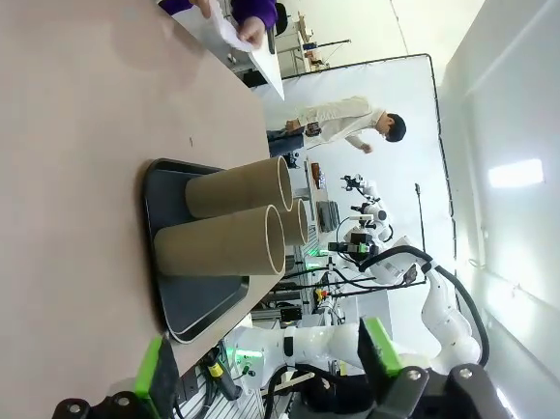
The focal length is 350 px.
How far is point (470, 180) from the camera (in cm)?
360.9
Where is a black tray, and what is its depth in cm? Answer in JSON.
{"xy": [191, 301], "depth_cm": 51.0}
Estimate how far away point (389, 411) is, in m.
0.074
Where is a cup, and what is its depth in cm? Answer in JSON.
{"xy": [241, 243], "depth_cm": 38.5}
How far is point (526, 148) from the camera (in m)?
2.309
